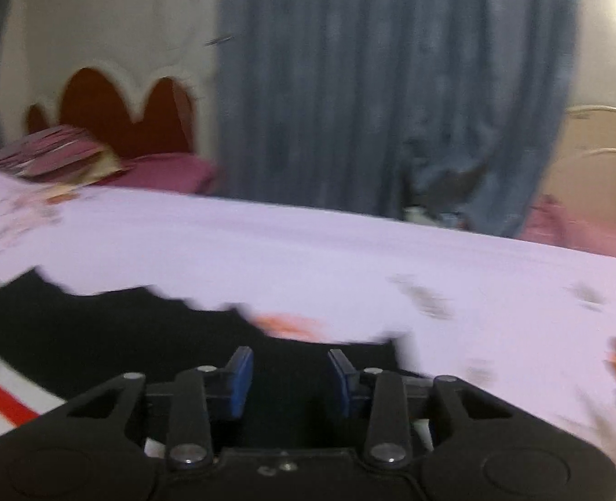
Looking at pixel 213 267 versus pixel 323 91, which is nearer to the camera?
pixel 213 267

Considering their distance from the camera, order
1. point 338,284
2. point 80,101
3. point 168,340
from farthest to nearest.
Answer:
point 80,101 → point 338,284 → point 168,340

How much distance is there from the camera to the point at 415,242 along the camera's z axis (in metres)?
0.37

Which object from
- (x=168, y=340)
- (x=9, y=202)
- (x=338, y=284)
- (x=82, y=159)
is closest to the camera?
(x=168, y=340)

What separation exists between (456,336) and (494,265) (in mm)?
134

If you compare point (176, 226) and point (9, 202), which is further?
point (9, 202)

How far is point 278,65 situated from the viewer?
123.9 centimetres

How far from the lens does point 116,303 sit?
24.7 centimetres

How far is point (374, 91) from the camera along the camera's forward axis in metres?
1.22

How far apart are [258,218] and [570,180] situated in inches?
61.33

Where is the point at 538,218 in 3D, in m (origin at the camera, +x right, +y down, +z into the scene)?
(0.995, -0.159, 1.227)

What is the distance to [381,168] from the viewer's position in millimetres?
1362

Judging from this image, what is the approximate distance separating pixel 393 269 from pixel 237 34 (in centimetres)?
132.6

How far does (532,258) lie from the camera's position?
0.35m

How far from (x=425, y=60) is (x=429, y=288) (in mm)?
1155

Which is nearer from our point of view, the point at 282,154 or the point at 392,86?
the point at 392,86

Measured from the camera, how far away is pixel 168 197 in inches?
17.52

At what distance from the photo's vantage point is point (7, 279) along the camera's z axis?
0.859ft

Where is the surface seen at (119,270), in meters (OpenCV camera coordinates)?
(-0.181, 0.017, 0.294)

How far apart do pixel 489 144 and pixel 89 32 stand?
2.01 meters

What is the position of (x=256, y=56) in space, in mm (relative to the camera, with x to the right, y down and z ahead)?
(-200, -803, 1235)

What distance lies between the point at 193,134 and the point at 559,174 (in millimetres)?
1713

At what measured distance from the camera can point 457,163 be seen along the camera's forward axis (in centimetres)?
117.8
